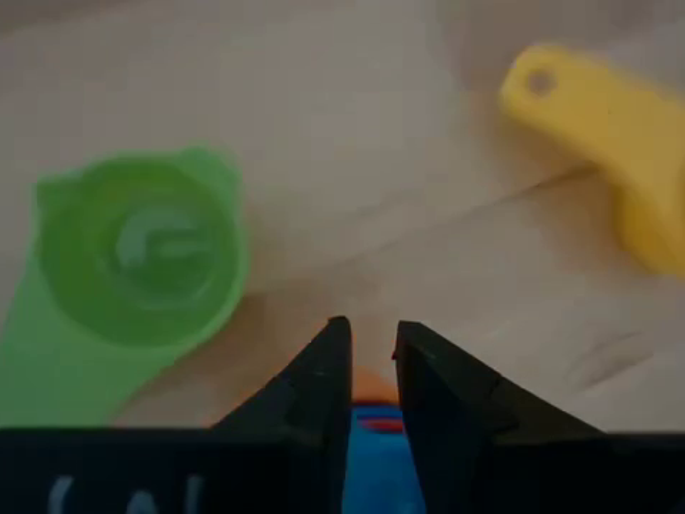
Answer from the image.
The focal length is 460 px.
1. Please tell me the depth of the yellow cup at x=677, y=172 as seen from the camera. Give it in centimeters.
It's 17.1 centimeters away.
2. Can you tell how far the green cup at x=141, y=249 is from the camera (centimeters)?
It's about 14.3 centimeters away.
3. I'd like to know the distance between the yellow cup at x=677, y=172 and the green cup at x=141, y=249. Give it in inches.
Roughly 7.5 inches.
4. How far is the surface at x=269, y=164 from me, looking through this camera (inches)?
6.7 inches from the camera.
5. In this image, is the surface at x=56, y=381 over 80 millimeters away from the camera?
Yes.
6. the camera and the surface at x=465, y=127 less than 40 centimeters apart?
Yes.
